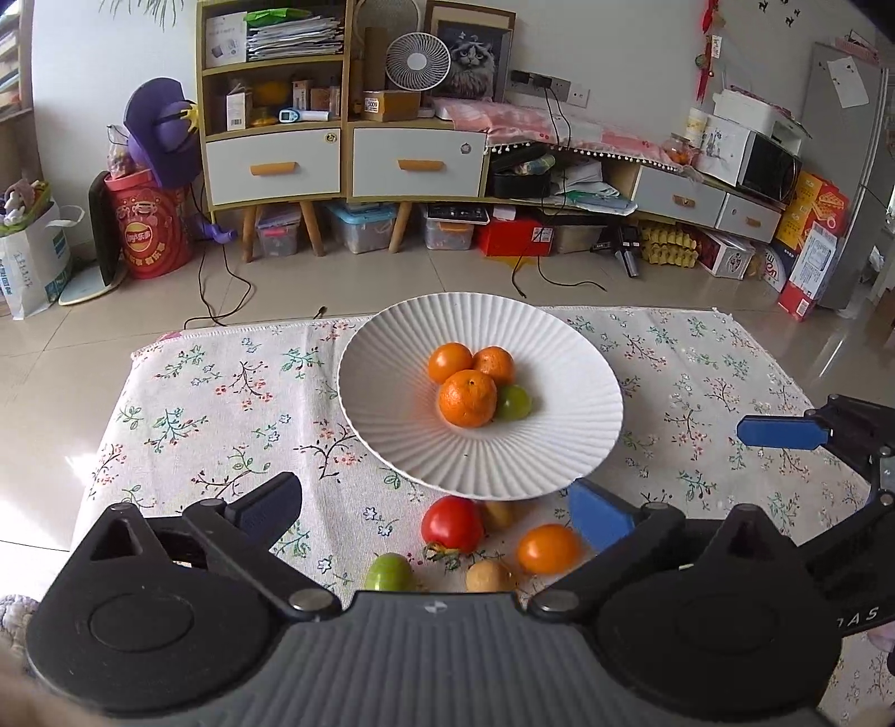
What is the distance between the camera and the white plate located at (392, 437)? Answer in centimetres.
Around 27 cm.

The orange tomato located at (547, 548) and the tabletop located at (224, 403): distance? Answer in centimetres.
Around 27 cm.

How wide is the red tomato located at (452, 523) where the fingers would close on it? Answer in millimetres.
Around 38 mm.

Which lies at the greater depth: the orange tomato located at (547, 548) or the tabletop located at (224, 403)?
The tabletop.

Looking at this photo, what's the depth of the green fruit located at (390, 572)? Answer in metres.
Around 0.21 m.

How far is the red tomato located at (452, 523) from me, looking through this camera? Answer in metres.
Around 0.23 m.

